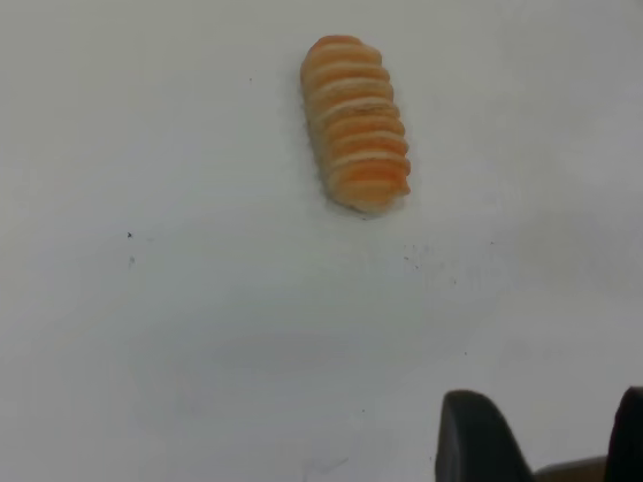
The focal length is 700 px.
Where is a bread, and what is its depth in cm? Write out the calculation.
Position in the image: (358, 131)
Opposite edges: (311, 134), (398, 112)
Size in the image = sqrt((398 - 311)**2 + (134 - 112)**2) = 90 px
True size ~ 6.2 cm
Depth = focal length * true size / size in the image = 700 * 6.2 / 90 = 48.2 cm
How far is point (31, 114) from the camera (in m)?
0.553
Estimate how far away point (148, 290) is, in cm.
48.1
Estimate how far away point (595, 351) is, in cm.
44.8
